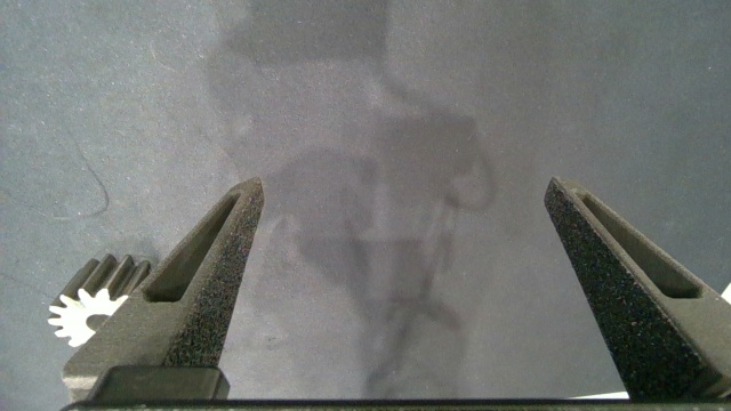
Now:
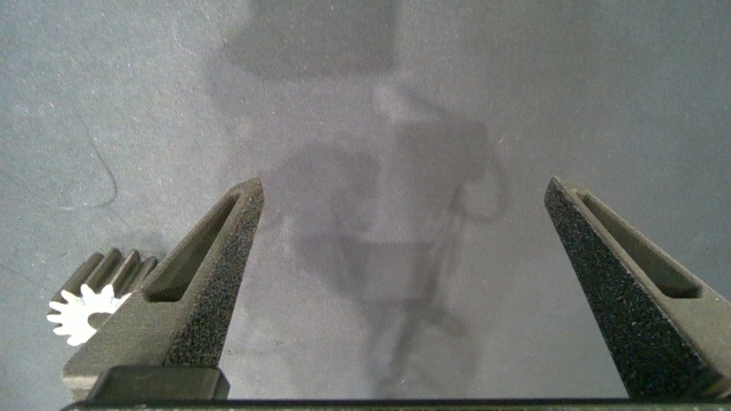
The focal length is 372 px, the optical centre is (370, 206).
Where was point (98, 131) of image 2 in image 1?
[88, 145]
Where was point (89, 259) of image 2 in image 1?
[86, 265]
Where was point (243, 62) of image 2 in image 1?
[219, 75]
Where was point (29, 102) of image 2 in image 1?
[21, 121]
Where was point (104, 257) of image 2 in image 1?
[99, 263]
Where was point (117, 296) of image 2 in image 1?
[112, 299]
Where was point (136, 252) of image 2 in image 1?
[130, 257]
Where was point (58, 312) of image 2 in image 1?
[58, 315]
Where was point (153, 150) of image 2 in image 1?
[140, 160]
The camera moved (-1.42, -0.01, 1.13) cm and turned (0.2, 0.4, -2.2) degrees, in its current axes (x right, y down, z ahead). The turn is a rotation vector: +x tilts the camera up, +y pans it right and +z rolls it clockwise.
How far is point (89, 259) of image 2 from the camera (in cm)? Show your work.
Match in image 1: (86, 265)
Lens distortion: small
With the camera's turn undone = (86, 265) rotated by (-0.2, -0.4, 2.2) degrees = (80, 256)
Parallax in x = 80 - 89 = -9 px, too small to triangulate
Depth by eye ~ 19.6 cm
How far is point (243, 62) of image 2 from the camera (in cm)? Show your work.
Match in image 1: (219, 75)
Lens distortion: small
With the camera's turn undone = (219, 75) rotated by (-0.2, -0.4, 2.2) degrees = (221, 70)
Parallax in x = 221 - 243 = -22 px
Pixels from centre = 221 - 370 = -149 px
Depth = (focal length * move right - pixels from centre * move ahead) / parallax = (372 * (-1.42) - (-149) * 1.13) / (-22) = (-528.24 - (-168.37)) / (-22) = -359.87 / (-22) = 16.4 cm
